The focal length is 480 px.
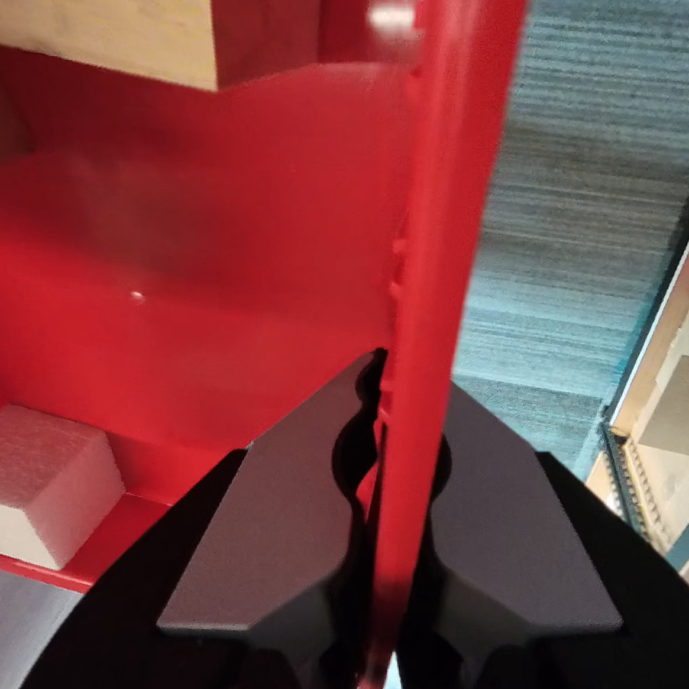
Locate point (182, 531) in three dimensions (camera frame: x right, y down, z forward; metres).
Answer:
(-0.026, 0.031, 0.078)

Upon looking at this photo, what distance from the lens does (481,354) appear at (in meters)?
1.383

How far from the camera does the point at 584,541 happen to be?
0.226 ft

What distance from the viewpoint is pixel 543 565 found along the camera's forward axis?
0.066 m

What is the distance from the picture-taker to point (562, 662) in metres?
0.053

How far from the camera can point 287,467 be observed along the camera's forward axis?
0.091m

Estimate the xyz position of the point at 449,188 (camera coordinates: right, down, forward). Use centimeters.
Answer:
(1.0, -1.4, 4.4)

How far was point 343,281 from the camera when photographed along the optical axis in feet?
0.506

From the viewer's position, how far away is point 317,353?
0.173 meters

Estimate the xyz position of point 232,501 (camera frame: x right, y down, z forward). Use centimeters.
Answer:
(-1.9, 2.8, 8.4)

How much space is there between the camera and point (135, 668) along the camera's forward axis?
0.059 metres

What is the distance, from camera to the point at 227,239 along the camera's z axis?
0.159 m
